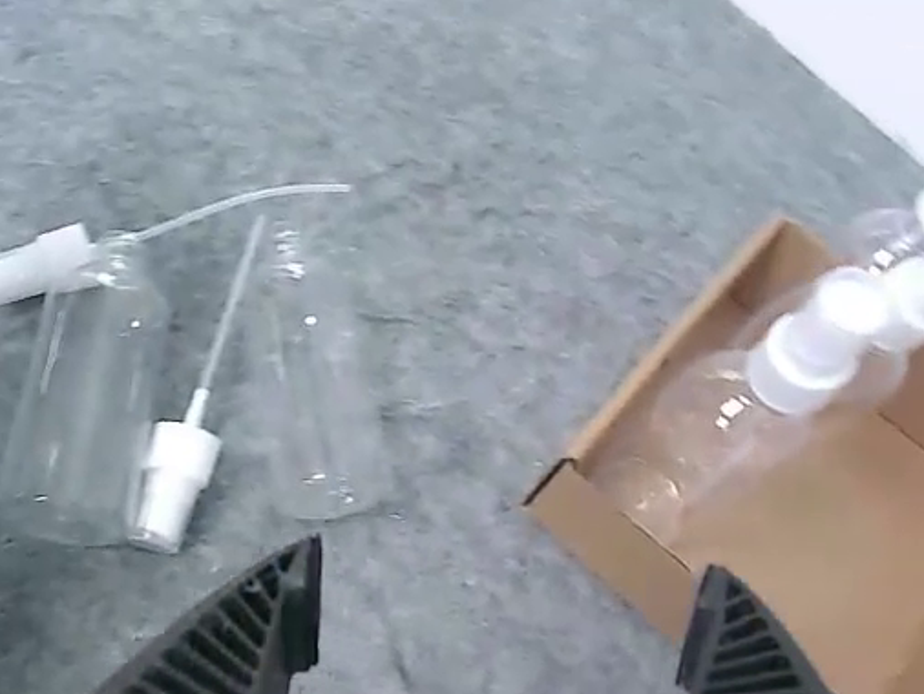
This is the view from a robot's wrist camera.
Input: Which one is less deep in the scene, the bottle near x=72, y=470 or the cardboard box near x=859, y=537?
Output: the bottle
